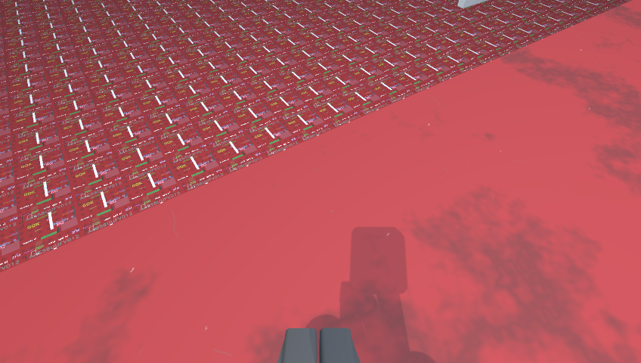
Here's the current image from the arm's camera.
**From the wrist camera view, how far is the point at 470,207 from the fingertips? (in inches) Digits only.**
9.8

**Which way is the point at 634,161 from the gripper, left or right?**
right

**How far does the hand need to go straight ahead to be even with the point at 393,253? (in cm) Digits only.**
16.7

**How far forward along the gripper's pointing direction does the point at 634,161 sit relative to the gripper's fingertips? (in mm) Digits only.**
250

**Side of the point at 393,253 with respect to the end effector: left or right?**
right

